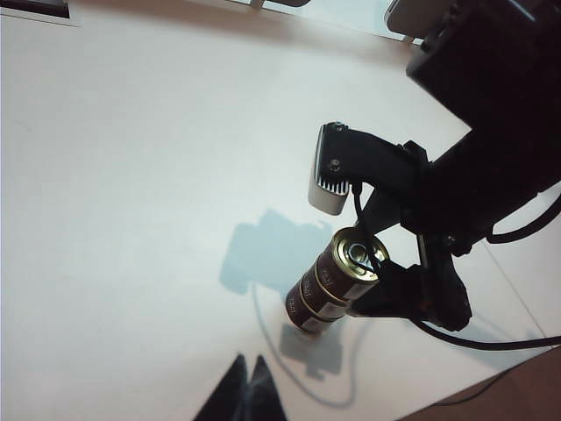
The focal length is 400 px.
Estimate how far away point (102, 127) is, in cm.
43.3
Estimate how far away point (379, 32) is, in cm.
91.4
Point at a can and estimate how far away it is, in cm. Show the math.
Pixel: (302, 316)
Edges: (289, 292), (322, 330)
Apparent size = sqrt((322 - 289)**2 + (330 - 292)**2) = 50 px
Actual size ~ 4.8 cm
Depth = focal length * actual size / apparent size = 400 * 4.8 / 50 = 38.4 cm
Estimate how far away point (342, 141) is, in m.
0.265
